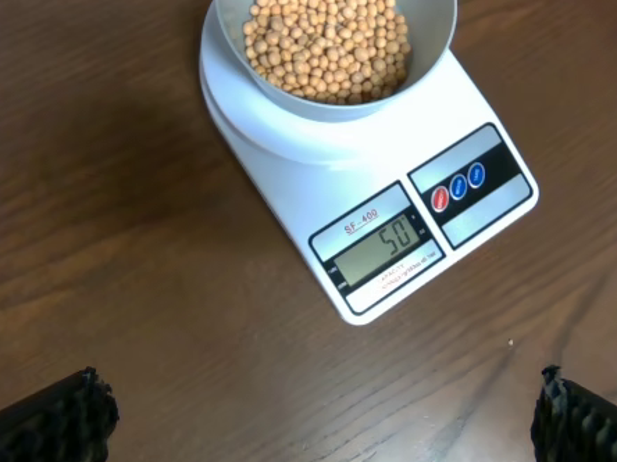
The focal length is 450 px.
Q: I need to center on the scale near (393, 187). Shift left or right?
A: right
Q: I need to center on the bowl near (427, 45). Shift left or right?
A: right
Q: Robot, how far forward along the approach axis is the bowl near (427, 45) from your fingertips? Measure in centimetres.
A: 19.3
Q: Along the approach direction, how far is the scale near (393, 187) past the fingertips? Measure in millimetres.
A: 190
